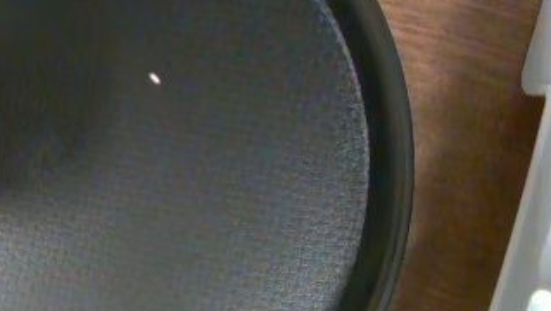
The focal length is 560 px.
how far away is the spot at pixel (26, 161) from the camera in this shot 11.1 inches
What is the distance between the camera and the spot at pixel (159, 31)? 11.0 inches
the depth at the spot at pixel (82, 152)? 11.1 inches
